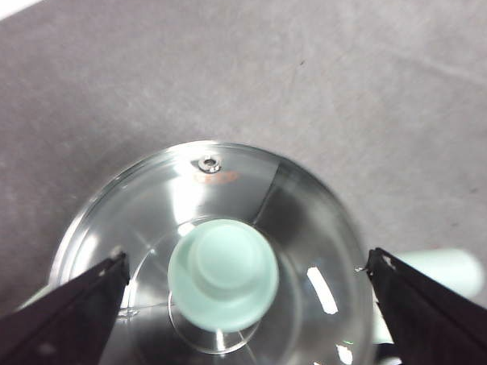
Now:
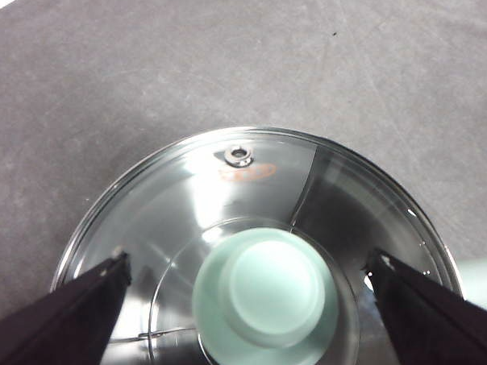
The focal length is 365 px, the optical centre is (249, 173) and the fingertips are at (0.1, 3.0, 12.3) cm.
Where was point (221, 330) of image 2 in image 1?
[190, 291]
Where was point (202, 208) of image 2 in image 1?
[178, 205]
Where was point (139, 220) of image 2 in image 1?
[126, 213]
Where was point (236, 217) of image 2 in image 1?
[206, 215]
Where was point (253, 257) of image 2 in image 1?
[214, 236]
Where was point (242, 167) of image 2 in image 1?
[212, 173]
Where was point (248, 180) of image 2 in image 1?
[217, 184]
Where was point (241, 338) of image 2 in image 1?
[204, 294]
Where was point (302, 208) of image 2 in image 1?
[264, 211]
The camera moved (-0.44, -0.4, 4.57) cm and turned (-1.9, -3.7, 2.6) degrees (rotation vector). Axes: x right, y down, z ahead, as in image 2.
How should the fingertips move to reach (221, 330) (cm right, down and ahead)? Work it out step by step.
Match in image 1: (190, 291)
Lens distortion: small
Corrected for the turn = (190, 291) rotated by (1.9, 3.7, -2.6) degrees = (219, 279)
Parallax in y = 279 - 330 = -51 px
Pixels from centre = 279 - 173 = 106 px
Depth = (focal length * move down - pixels from centre * move ahead) / parallax = (365 * (-0.4) - 106 * 4.57) / (-51) = (-146 - 484.42) / (-51) = -630.42 / (-51) = 12.4 cm
Right of the camera = (x - centre x) * depth / focal length = (221 - 249) * 12.4 / 365 = -1.0 cm
Down from the camera = (y - centre y) * depth / focal length = (330 - 173) * 12.4 / 365 = 5.3 cm
Offset = (right, down, depth) - fingertips = (-1.0, 5.3, 12.4) - (0.1, 3.0, 12.3) = (-1.1, 2.3, 0.1) cm
Would closing now pinch that exact spot? no
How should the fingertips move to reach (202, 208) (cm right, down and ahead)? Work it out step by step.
Match in image 1: (178, 205)
Lens distortion: small
Corrected for the turn = (178, 205) rotated by (1.9, 3.7, -2.6) degrees = (204, 195)
Parallax in y = 195 - 208 = -13 px
Pixels from centre = 195 - 173 = 22 px
Depth = (focal length * move down - pixels from centre * move ahead) / parallax = (365 * (-0.4) - 22 * 4.57) / (-13) = (-146 - 100.54) / (-13) = -246.54 / (-13) = 19.0 cm
Right of the camera = (x - centre x) * depth / focal length = (202 - 249) * 19.0 / 365 = -2.4 cm
Down from the camera = (y - centre y) * depth / focal length = (208 - 173) * 19.0 / 365 = 1.8 cm
Offset = (right, down, depth) - fingertips = (-2.4, 1.8, 19.0) - (0.1, 3.0, 12.3) = (-2.5, -1.2, 6.7) cm
Would closing now pinch that exact spot? no
